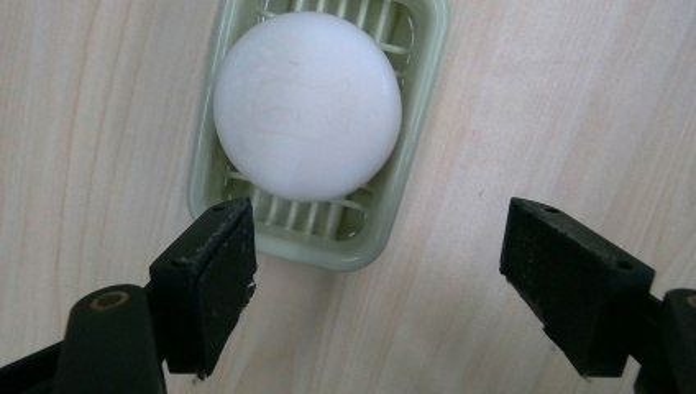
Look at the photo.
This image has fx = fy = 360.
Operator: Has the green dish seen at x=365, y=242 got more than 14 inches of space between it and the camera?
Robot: No
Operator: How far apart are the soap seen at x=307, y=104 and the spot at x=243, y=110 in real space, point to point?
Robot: Straight line: 0.8 inches.
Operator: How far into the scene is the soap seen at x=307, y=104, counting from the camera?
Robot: About 4.6 inches.
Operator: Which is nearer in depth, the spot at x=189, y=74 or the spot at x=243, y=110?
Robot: The nearer one is the spot at x=243, y=110.
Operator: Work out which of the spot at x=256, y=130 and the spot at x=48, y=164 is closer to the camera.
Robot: The spot at x=256, y=130 is nearer.
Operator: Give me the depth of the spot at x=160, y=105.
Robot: About 6.7 inches from the camera.
